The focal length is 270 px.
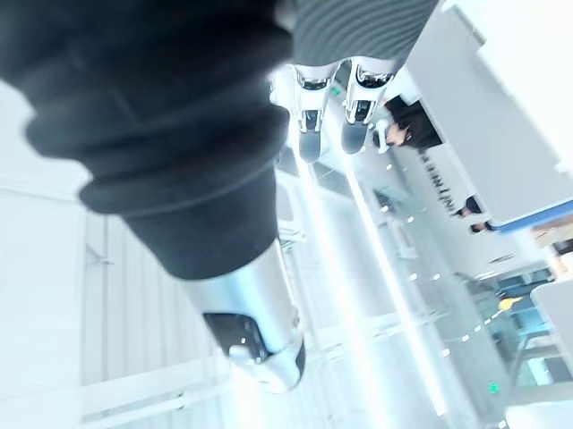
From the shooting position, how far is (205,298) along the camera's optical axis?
0.098 meters

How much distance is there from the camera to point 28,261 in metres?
1.267

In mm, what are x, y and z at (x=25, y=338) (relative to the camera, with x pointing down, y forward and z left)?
(486, 1146, 1078)

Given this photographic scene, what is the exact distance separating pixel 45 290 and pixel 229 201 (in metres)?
1.631

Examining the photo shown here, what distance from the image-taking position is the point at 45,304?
1238 millimetres

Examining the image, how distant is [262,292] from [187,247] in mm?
36

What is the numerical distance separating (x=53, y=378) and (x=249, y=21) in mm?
1600

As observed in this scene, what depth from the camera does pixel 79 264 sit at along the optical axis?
1385mm

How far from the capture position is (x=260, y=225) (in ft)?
0.257

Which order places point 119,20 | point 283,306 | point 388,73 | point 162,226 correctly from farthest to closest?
point 283,306
point 388,73
point 162,226
point 119,20

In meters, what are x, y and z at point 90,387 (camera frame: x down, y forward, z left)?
(0.722, 1.196, 0.828)

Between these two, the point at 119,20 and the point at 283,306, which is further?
the point at 283,306

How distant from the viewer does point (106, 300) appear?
139.4 cm

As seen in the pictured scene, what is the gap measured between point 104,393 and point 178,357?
1.183 ft

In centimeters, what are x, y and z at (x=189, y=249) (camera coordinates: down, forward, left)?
(0.7, 8.0, 2.6)

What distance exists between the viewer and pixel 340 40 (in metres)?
0.073

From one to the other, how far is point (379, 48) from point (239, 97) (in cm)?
4.4

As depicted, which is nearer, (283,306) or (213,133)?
(213,133)

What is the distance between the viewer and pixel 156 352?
1430mm

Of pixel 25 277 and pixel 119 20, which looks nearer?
pixel 119 20

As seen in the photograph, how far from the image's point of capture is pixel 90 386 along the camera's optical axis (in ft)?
3.988

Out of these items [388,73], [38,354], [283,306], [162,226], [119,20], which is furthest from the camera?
[38,354]

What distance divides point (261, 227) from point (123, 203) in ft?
0.117
